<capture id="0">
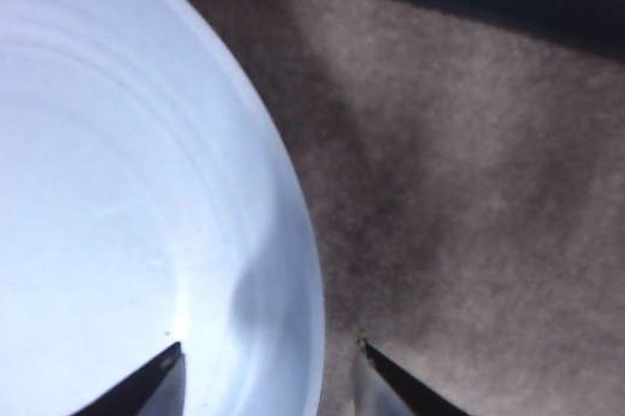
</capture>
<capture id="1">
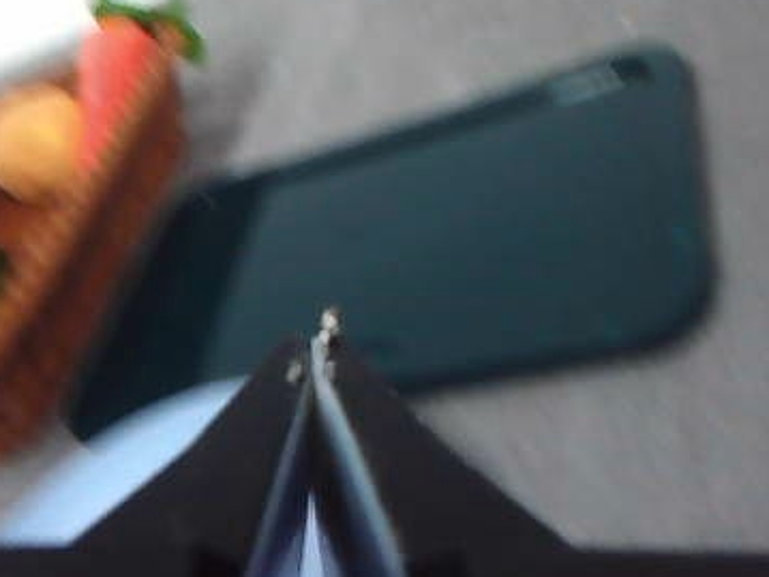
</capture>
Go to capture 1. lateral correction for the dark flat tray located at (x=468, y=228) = Right by 0.06 meters
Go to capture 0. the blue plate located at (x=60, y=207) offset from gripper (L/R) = Left by 0.06 meters
